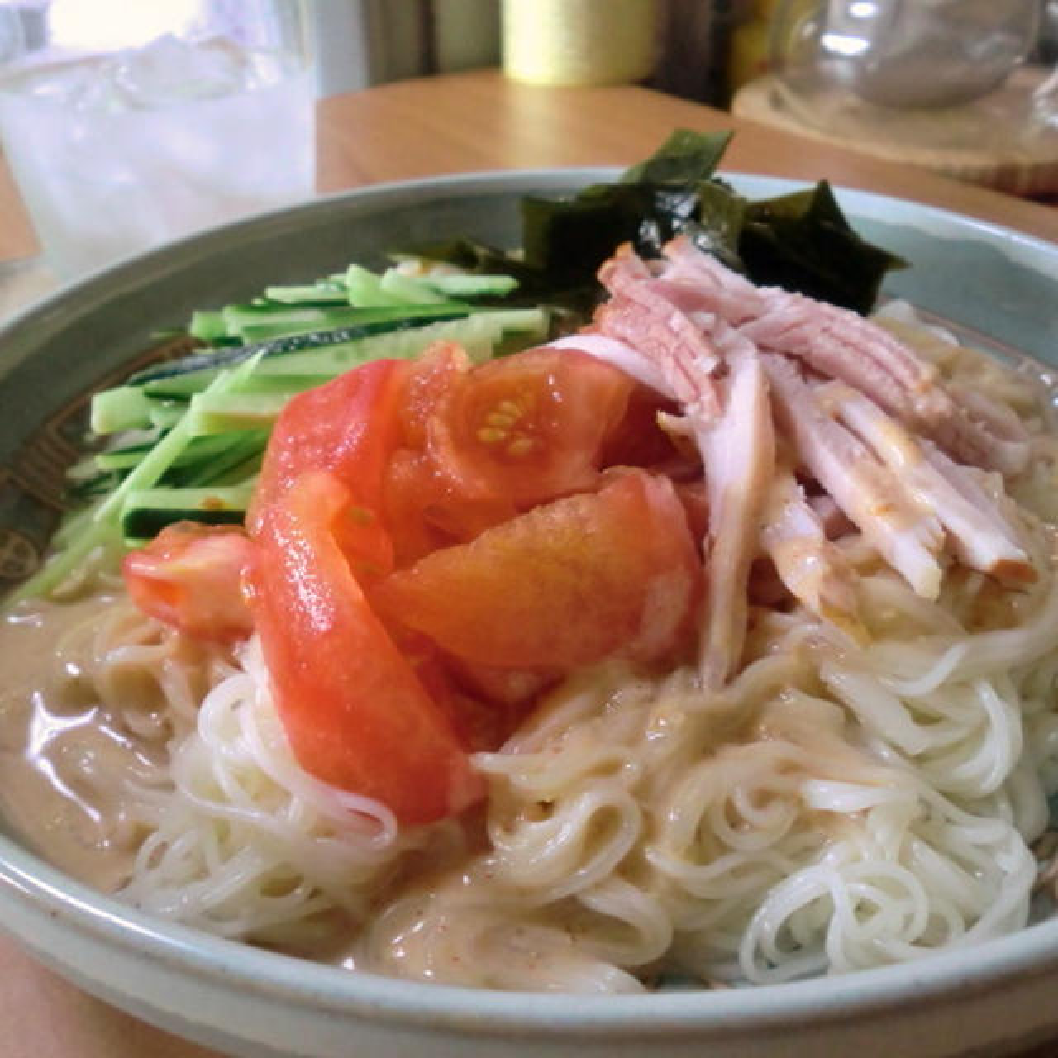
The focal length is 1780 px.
How long is the shredded cucumber at x=247, y=389 in actual size in cm? 10.4 centimeters
Please, the length of the green cucumber strip at x=301, y=339 in cm? 6.3 centimeters
What's the straight distance from the shredded cucumber at x=247, y=389 over to the wakame seaweed at x=695, y=212 in cm? 10.4 centimeters
